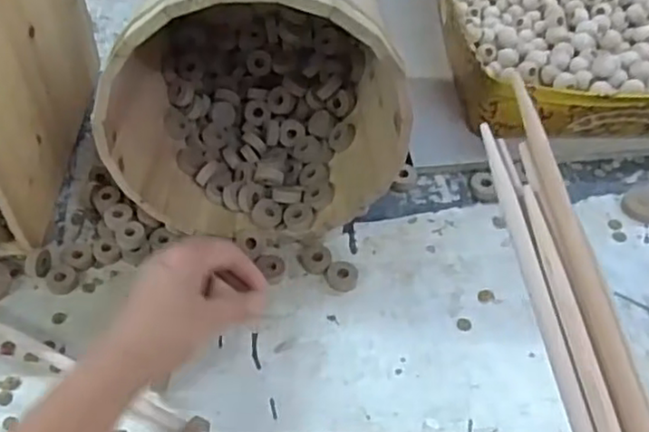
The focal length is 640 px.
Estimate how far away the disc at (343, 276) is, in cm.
53.6
